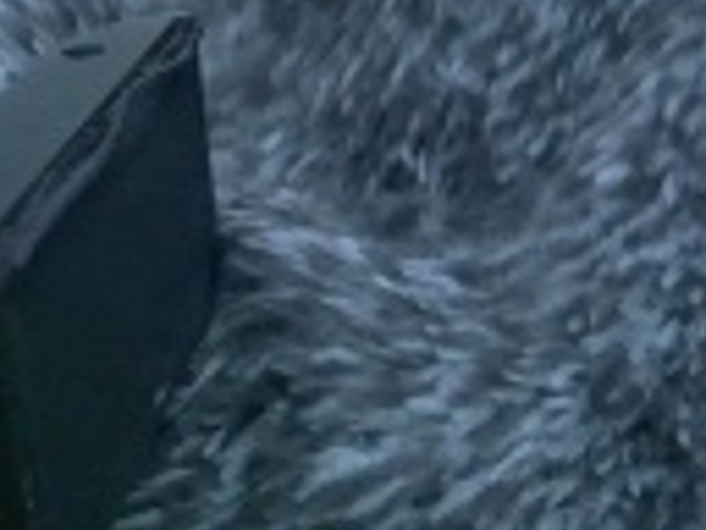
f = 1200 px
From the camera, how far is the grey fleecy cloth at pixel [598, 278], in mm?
around 97 millimetres
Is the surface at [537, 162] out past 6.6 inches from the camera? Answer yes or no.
no
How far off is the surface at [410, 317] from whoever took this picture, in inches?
around 3.9 inches
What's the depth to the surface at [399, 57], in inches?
around 4.1 inches
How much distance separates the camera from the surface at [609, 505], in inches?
around 3.6 inches
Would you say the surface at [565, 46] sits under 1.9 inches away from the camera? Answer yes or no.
no
